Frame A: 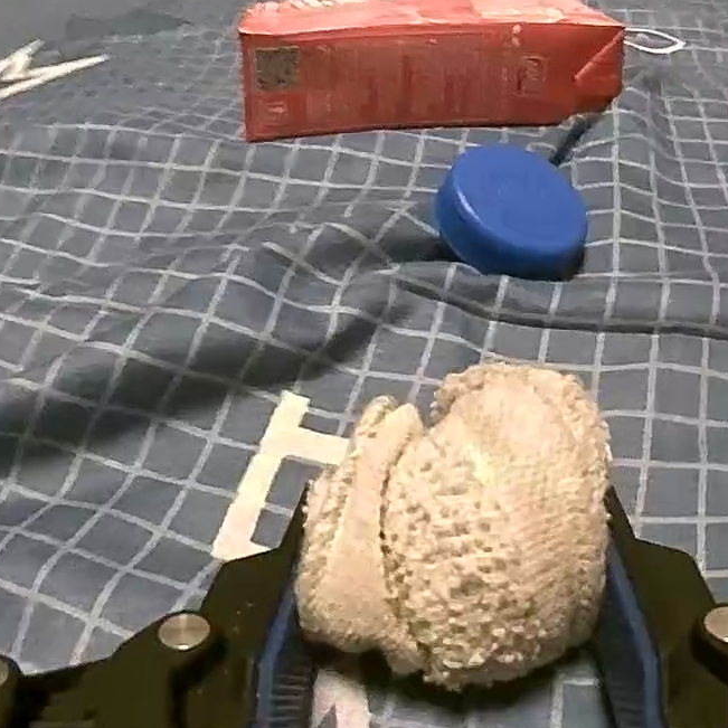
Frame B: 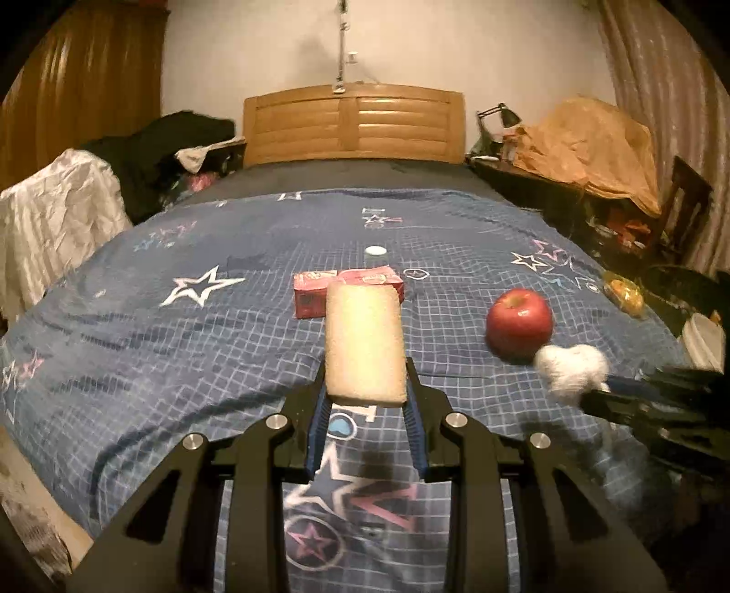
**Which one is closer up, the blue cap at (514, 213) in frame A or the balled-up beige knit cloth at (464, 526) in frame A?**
The balled-up beige knit cloth

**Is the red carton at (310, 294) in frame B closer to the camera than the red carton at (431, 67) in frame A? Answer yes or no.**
No

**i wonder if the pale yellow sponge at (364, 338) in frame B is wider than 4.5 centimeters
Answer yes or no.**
No

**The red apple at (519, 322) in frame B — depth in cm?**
25.3 centimeters

